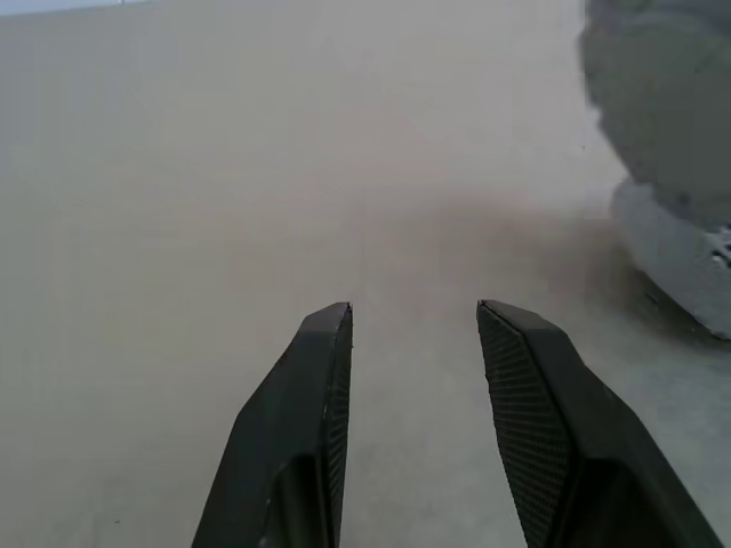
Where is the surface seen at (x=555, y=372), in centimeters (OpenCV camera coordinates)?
(2.9, 1.5, 6.8)

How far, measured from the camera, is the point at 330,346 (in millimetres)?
76

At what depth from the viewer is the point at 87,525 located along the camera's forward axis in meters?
0.13

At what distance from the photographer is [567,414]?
6.2 cm

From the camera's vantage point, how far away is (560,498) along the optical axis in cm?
6.3

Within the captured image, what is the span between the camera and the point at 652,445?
6.1 cm

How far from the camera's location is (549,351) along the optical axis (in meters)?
0.07

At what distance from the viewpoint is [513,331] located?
0.08m

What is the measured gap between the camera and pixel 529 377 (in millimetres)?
71

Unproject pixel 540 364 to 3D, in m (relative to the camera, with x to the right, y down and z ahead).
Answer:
(0.027, 0.014, 0.069)

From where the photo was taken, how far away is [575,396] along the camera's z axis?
0.06 meters
